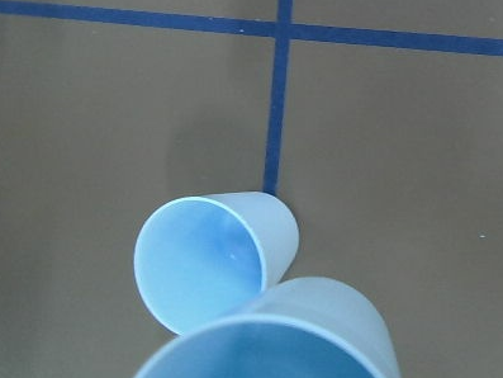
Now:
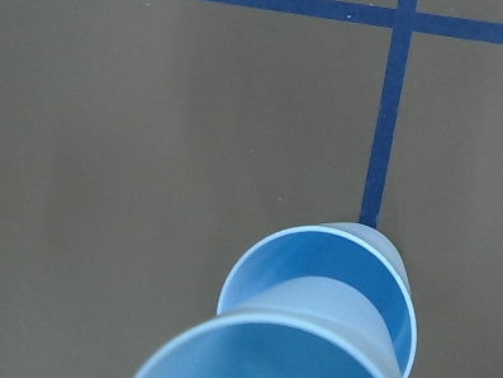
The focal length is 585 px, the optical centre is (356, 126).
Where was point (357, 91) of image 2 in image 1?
[253, 89]
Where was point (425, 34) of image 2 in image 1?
[299, 41]
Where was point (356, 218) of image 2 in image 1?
[261, 188]
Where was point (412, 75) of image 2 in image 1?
[292, 74]
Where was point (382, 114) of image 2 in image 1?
[272, 106]
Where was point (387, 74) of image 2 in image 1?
[273, 74]
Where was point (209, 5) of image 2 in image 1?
[138, 29]
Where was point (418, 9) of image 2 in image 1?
[293, 21]
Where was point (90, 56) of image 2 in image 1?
[57, 75]
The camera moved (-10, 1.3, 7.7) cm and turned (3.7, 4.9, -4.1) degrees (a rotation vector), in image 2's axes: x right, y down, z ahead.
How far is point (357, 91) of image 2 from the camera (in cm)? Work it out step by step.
Match in image 1: (253, 89)
Lens distortion: small
With the camera's turn undone = (253, 89) rotated by (-3.7, -4.9, 4.1) degrees = (202, 117)
Disparity in x = 202 − 357 = -155 px
Pixels from centre = 202 − 356 = -154 px
Depth = (focal length × move right − pixels from centre × move ahead) ÷ disparity = (585 × (-10) − (-154) × 7.7) ÷ (-155) = (-5850 − (-1185.8)) ÷ (-155) = -4664.2 ÷ (-155) = 30.1 cm
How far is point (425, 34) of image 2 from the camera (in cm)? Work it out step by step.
Match in image 1: (299, 41)
Lens distortion: small
With the camera's turn undone = (299, 41) rotated by (-3.7, -4.9, 4.1) degrees = (254, 73)
Disparity in x = 254 − 425 = -171 px
Pixels from centre = 254 − 356 = -102 px
Depth = (focal length × move right − pixels from centre × move ahead) ÷ disparity = (585 × (-10) − (-102) × 7.7) ÷ (-171) = (-5850 − (-785.4)) ÷ (-171) = -5064.6 ÷ (-171) = 29.6 cm
